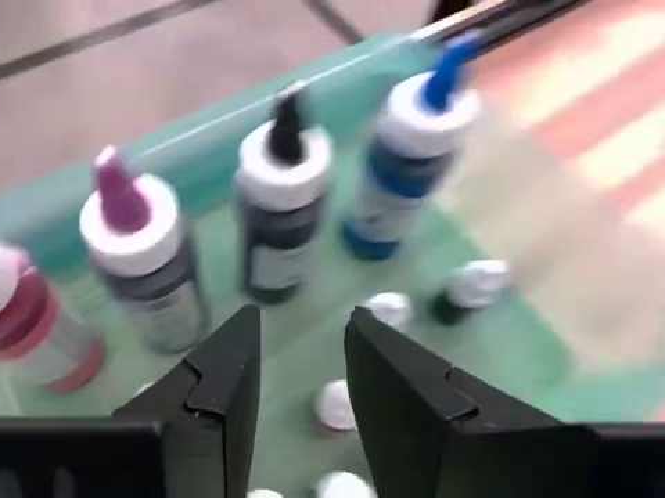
Does the part of the translucent teal tray near (525, 354) fall inside the right half of the frame?
yes

If this photo were flipped top-to-bottom, on which side would the translucent teal tray near (525, 354) appear, right or left?
right

